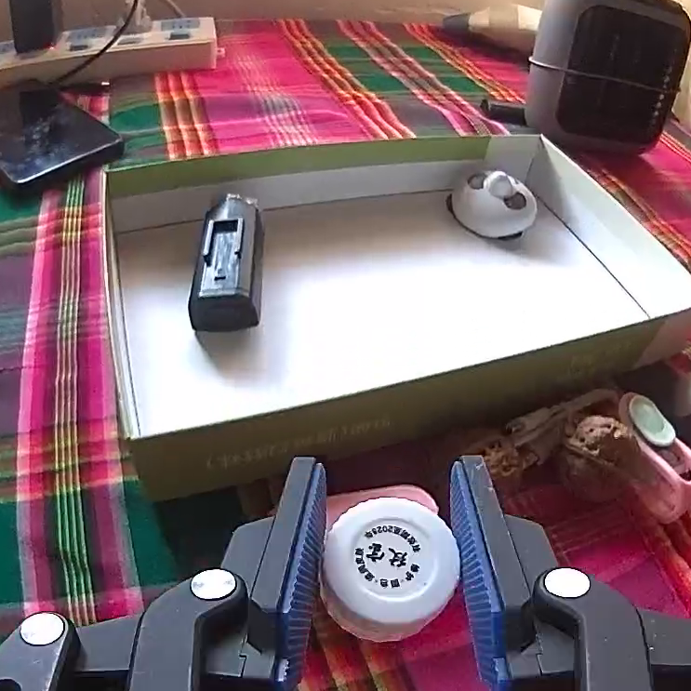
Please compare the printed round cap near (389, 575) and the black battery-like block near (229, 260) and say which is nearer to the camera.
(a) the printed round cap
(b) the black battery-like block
a
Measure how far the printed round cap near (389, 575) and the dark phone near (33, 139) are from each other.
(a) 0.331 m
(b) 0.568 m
a
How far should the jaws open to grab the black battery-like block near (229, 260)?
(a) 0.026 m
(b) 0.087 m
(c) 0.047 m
a
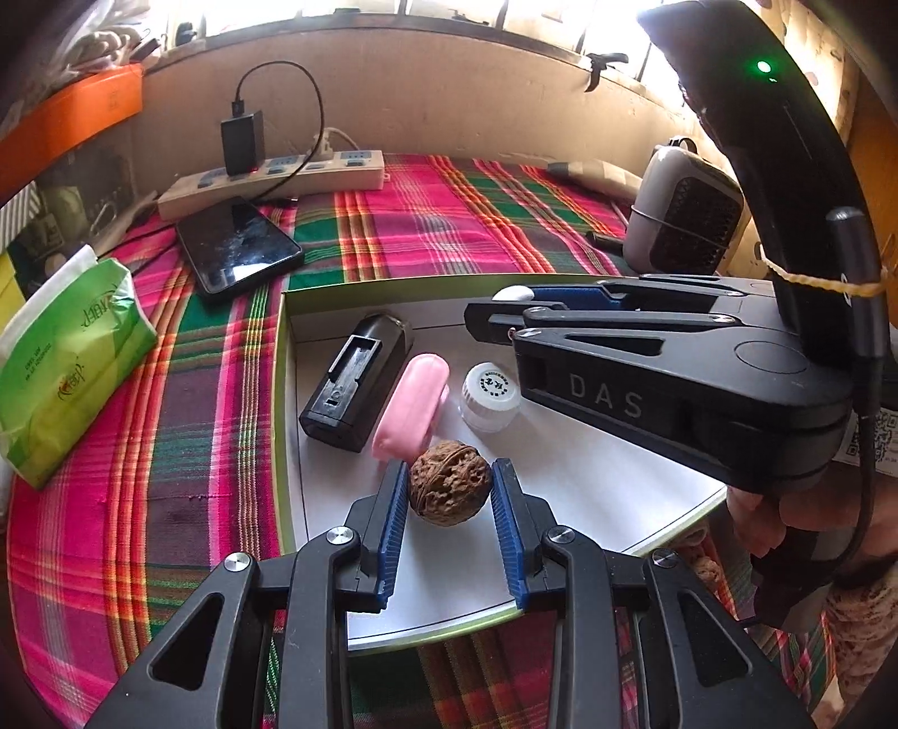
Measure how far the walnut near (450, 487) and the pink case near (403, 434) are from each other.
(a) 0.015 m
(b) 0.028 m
b
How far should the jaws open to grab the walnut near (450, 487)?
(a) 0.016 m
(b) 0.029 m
b
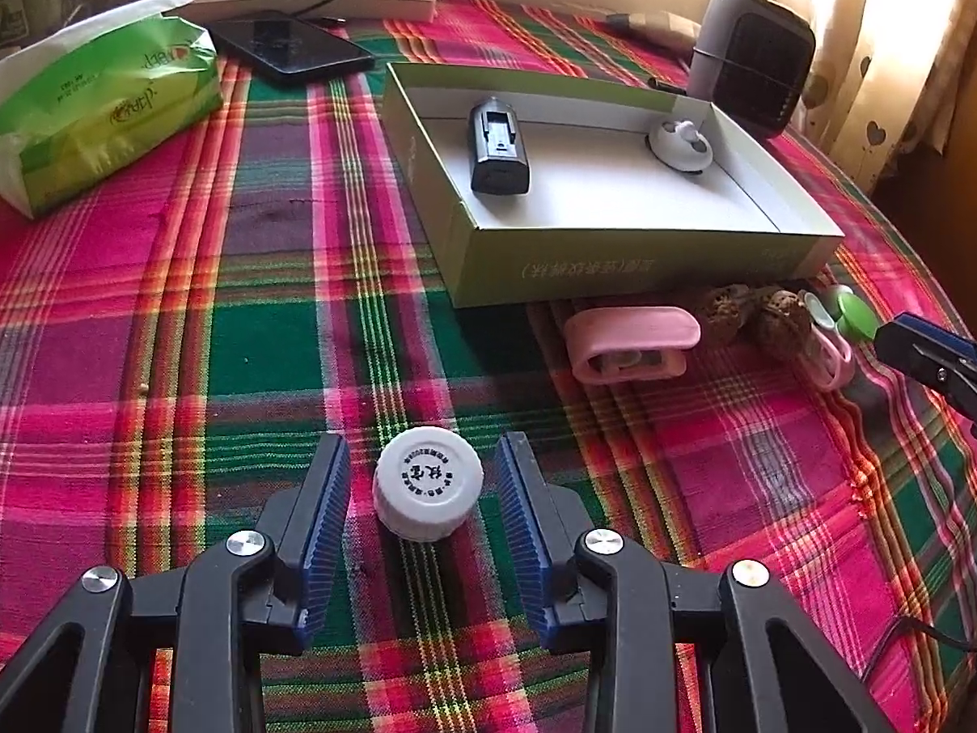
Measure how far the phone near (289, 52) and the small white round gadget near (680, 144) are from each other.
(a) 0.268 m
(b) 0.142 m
a
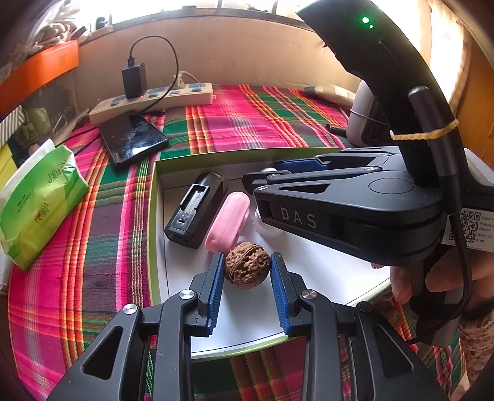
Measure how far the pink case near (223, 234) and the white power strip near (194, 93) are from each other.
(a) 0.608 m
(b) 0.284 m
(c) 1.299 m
b
